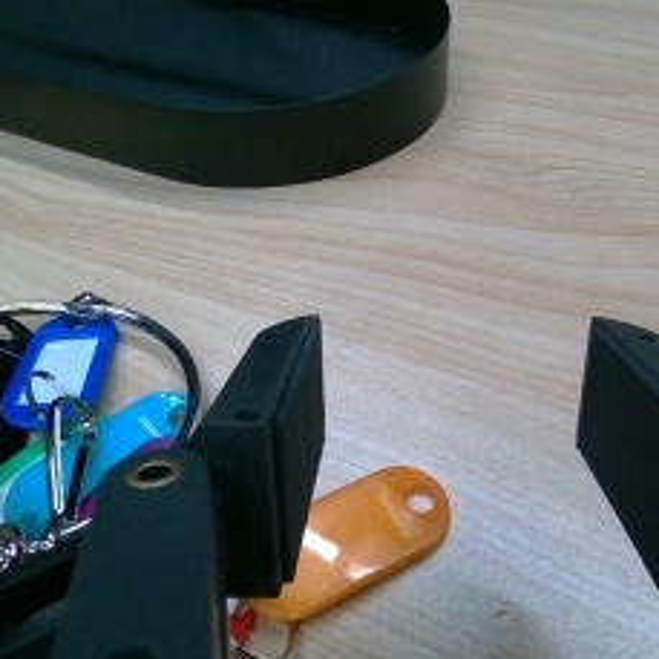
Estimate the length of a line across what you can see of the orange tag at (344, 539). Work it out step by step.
Real size ≈ 2.1 cm
Opposite edges: (322, 498), (368, 584)
Size in the image = √((368 - 322)² + (584 - 498)²) = 98 px
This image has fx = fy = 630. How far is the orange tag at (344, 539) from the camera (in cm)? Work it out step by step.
Depth = focal length × real size / size in the image = 630 × 2.1 / 98 = 13.5 cm
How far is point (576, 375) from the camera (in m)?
0.167
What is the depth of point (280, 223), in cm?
21.2
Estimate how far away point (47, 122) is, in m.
0.237
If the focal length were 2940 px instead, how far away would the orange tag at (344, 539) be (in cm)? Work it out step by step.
Depth = focal length × real size / size in the image = 2940 × 2.1 / 98 = 63.0 cm
